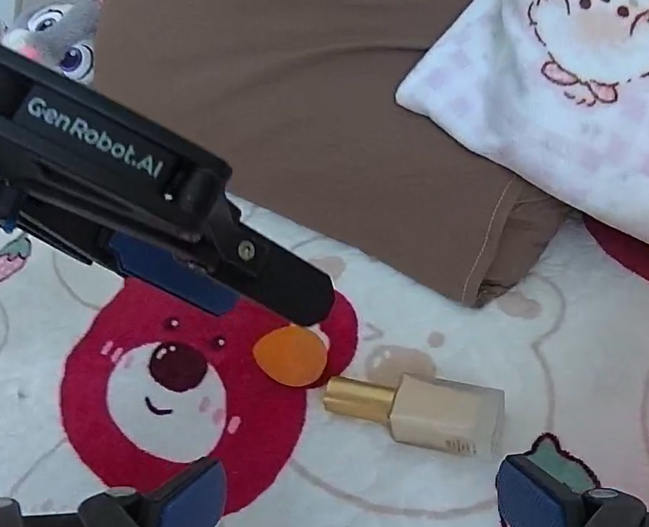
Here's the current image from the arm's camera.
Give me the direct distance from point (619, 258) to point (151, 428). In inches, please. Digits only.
14.3
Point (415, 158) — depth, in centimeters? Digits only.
40.8
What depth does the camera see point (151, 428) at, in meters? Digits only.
0.366
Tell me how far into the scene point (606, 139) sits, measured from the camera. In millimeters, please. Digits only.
314
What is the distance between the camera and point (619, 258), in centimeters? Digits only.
38.6
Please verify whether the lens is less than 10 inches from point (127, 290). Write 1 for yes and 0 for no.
0
